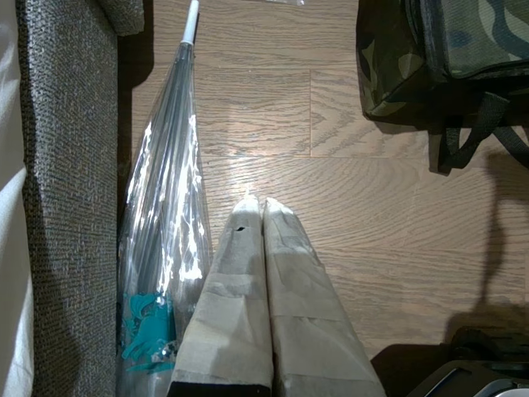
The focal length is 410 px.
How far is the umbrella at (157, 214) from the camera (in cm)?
56.5
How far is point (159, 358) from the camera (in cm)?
49.4
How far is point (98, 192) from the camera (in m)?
0.40
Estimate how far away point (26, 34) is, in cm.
28.1
